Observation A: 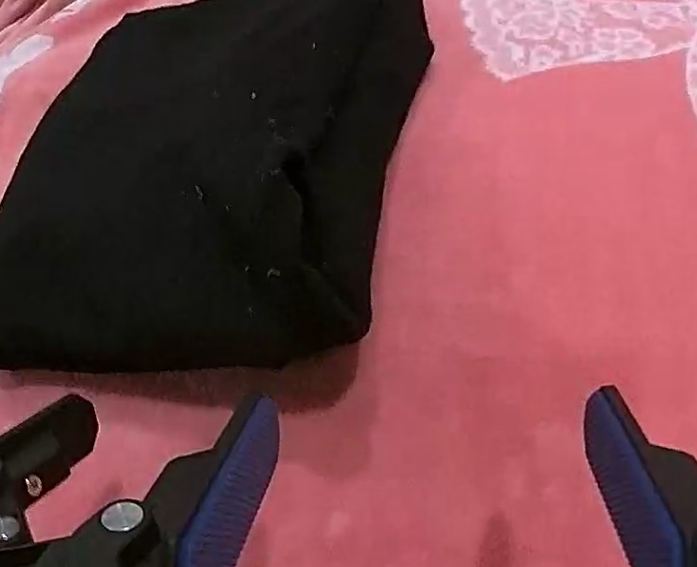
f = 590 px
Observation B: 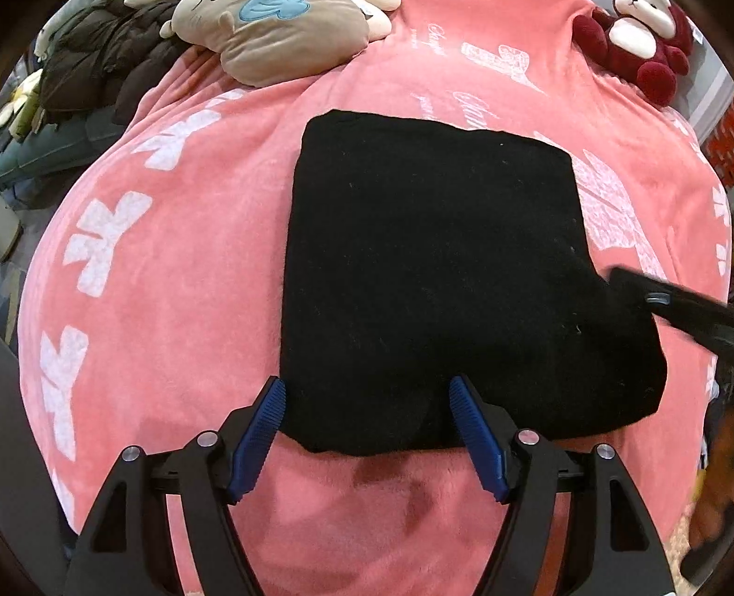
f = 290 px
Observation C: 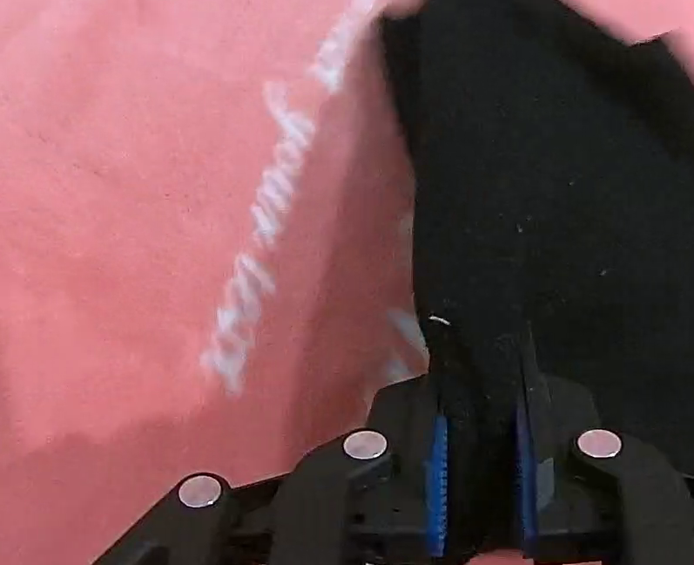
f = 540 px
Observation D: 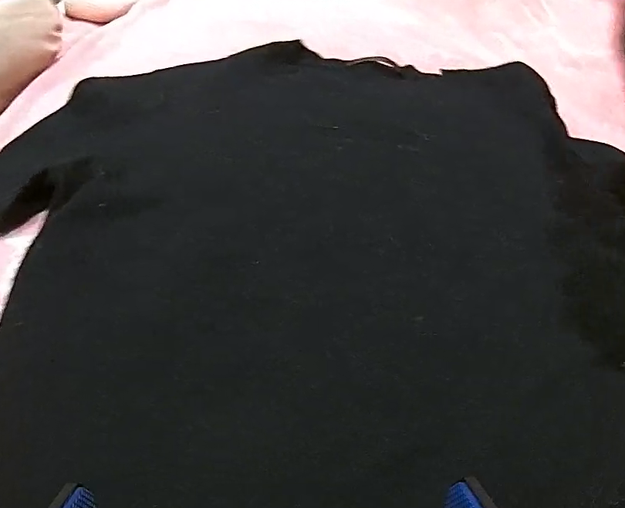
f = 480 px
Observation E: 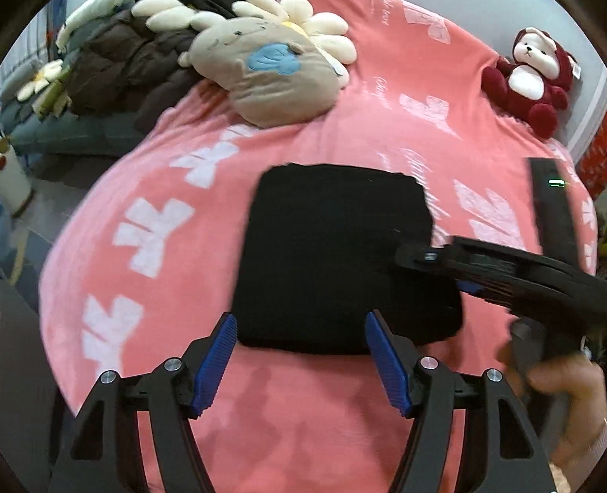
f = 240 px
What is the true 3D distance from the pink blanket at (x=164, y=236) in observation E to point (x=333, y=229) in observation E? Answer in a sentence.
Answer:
The distance from the pink blanket at (x=164, y=236) in observation E to point (x=333, y=229) in observation E is 19.9 cm.
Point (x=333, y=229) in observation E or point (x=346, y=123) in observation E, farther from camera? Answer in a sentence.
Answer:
Of point (x=333, y=229) in observation E and point (x=346, y=123) in observation E, the one farther from the camera is point (x=346, y=123) in observation E.
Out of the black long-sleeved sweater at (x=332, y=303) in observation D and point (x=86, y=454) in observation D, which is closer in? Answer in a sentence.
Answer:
Comparing the black long-sleeved sweater at (x=332, y=303) in observation D and point (x=86, y=454) in observation D, the smaller distance from the camera belongs to point (x=86, y=454) in observation D.
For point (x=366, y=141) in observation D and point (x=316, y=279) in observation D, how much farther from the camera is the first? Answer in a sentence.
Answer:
Compared with point (x=316, y=279) in observation D, point (x=366, y=141) in observation D is farther from the lens by 8.2 cm.
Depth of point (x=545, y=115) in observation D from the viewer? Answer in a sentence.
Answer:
The depth of point (x=545, y=115) in observation D is 34.5 cm.
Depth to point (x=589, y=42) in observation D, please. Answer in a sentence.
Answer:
The distance between the lens and point (x=589, y=42) in observation D is 55.6 cm.
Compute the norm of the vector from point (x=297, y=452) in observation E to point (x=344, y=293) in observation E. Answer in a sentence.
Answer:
A string stretched from point (x=297, y=452) in observation E to point (x=344, y=293) in observation E would measure 14.4 cm.
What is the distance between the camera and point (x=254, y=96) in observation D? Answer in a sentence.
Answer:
Point (x=254, y=96) in observation D lies at roughly 33.0 cm from the camera.
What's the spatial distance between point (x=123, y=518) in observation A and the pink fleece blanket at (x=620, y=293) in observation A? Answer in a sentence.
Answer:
The Euclidean distance from point (x=123, y=518) in observation A to the pink fleece blanket at (x=620, y=293) in observation A measures 17.8 cm.
